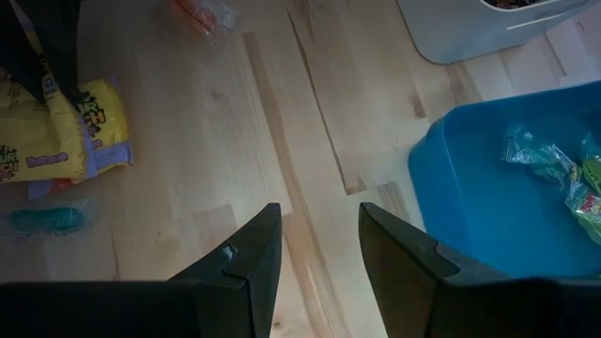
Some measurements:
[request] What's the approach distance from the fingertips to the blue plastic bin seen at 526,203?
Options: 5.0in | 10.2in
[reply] 5.0in
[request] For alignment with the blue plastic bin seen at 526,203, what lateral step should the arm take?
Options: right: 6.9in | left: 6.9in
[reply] right: 6.9in
